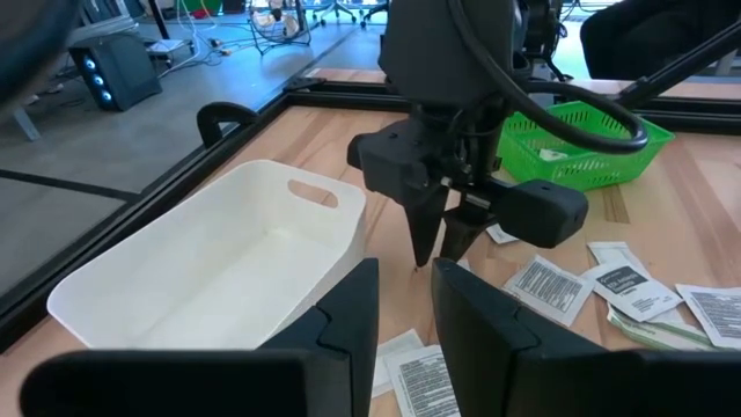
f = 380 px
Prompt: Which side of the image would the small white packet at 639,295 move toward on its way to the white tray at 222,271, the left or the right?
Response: Left.

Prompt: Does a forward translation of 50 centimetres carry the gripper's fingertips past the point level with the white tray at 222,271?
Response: Yes.

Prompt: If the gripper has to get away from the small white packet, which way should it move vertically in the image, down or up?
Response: Up.

